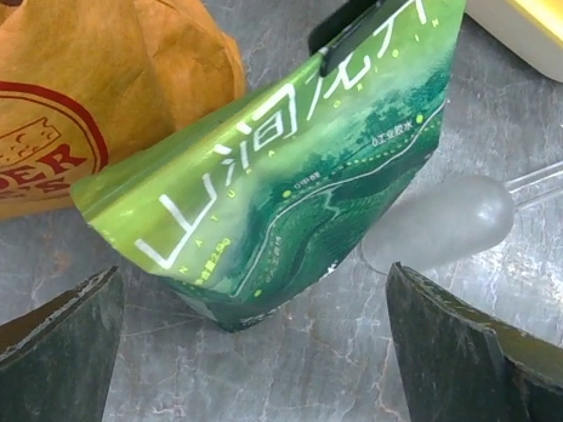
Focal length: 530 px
How far ahead, along the approach direction, is the translucent scoop at <444, 220> from the gripper fingers? Round it. Reply in plain English.
Answer: The translucent scoop at <444, 220> is 7 inches ahead.
quick check: the translucent scoop at <444, 220> left or right of the tool tip
Reply in plain English.
Answer: The answer is right.
